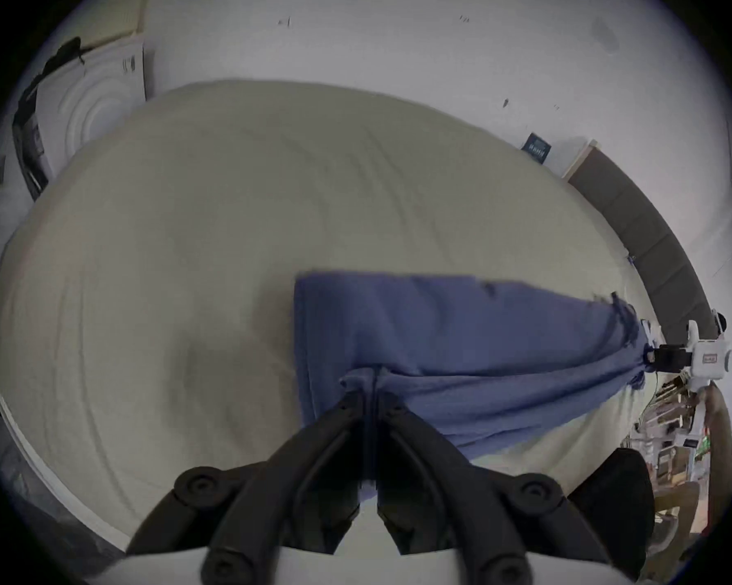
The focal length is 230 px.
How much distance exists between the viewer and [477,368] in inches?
6.43

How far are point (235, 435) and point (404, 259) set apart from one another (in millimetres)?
190

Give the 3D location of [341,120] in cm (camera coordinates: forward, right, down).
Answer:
(37.0, -4.9, -33.2)

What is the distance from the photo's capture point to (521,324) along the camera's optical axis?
199 mm

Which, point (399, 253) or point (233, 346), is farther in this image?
point (399, 253)

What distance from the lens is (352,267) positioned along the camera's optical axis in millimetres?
189

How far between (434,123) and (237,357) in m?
0.739

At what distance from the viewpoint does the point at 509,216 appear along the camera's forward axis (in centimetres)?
32.9

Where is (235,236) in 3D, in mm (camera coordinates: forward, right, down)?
(177, -112, -49)

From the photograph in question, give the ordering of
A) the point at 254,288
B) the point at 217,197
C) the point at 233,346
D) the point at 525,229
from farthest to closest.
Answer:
1. the point at 525,229
2. the point at 217,197
3. the point at 254,288
4. the point at 233,346

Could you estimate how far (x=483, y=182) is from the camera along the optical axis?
0.373m

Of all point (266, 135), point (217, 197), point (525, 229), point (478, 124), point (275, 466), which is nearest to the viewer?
point (275, 466)

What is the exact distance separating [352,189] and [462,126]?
0.744m

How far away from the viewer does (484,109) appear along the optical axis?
2.473 feet

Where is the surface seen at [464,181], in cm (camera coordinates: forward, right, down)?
(34.5, 16.7, -19.1)

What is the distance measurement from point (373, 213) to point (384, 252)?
53 millimetres

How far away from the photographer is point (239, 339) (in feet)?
0.449

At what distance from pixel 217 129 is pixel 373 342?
1.375 feet

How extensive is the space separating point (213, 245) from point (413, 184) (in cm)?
24.8

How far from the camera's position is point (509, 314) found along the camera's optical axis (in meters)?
0.200

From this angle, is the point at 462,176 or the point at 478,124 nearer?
the point at 462,176

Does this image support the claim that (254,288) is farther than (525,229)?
No

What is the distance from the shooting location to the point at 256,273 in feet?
0.541
